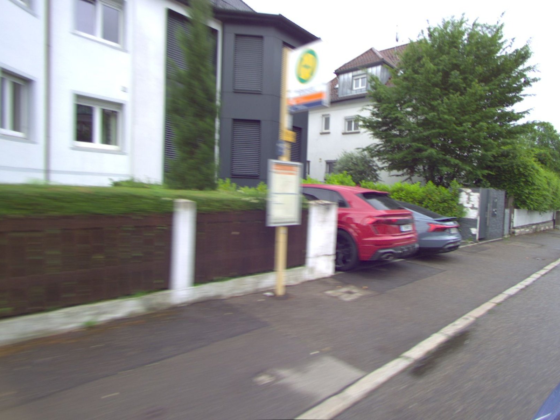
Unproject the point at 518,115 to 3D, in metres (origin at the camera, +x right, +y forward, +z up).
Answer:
(10.02, 14.09, 3.82)

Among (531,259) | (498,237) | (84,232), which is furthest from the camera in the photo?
(498,237)

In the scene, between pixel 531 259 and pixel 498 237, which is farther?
pixel 498 237

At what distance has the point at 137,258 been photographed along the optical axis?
160 inches

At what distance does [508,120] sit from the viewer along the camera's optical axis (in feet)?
49.2

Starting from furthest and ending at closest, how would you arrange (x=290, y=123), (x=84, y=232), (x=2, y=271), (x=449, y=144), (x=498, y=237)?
1. (x=449, y=144)
2. (x=498, y=237)
3. (x=290, y=123)
4. (x=84, y=232)
5. (x=2, y=271)

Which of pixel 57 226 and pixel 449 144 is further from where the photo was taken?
pixel 449 144

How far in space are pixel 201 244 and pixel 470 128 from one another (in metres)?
13.3

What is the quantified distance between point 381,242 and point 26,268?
16.6ft

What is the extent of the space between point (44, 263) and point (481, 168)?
15.3 m

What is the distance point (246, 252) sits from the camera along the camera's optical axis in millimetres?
5005

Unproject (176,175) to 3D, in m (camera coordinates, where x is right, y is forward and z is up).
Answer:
(-1.72, 5.88, 0.55)

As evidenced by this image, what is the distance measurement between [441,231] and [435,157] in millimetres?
6845

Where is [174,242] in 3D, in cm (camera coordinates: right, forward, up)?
(-126, 424, -38)

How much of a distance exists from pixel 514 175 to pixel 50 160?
58.6 feet

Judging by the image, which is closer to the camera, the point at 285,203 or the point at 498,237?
the point at 285,203

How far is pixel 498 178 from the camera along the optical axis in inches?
627

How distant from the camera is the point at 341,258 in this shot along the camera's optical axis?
696 cm

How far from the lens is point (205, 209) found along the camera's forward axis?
14.8 ft

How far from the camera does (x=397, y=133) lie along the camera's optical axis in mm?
16858

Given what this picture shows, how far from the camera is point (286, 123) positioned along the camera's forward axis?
193 inches

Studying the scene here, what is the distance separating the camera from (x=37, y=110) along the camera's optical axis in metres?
9.20

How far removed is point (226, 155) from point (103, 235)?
9.90 meters
